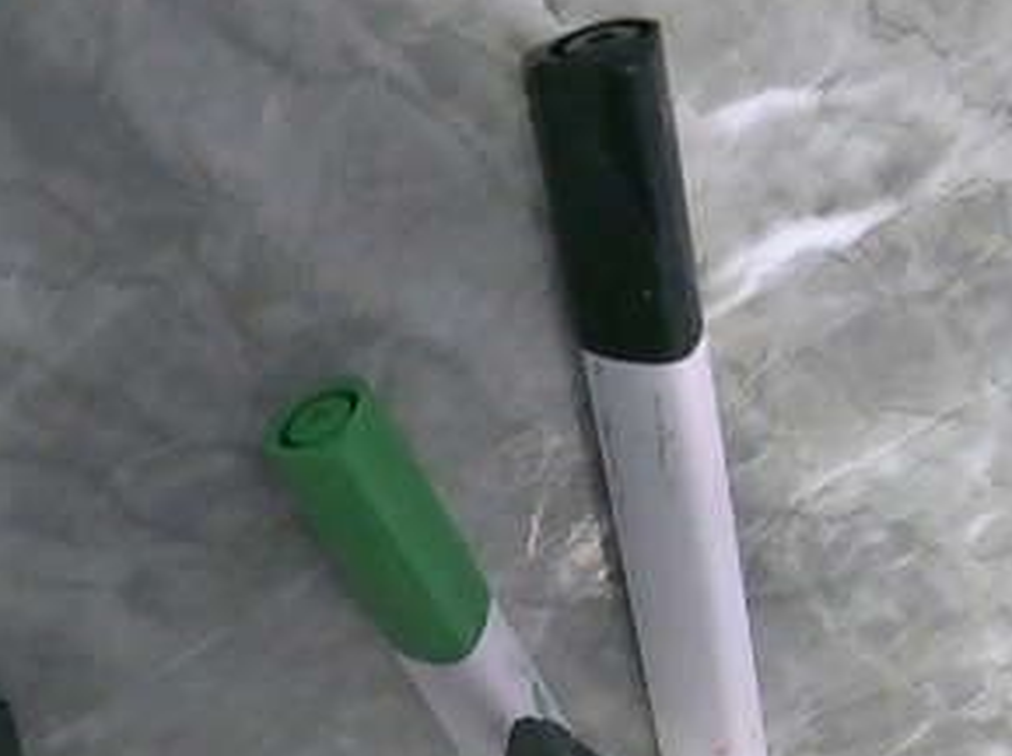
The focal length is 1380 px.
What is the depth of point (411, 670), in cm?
15.5
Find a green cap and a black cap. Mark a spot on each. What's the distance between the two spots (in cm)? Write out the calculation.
Green cap: at (379, 519), depth: about 13.8 cm
Black cap: at (618, 190), depth: about 12.4 cm
Difference in the image plane: about 3.6 cm
Depth difference = 13.8 - 12.4 = 1.4 cm
Total distance = sqrt(difference in the image plane^2 + depth difference^2) = sqrt(3.6^2 + 1.4^2) = 3.9 cm
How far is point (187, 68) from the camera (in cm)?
12.0
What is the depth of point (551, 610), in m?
0.160
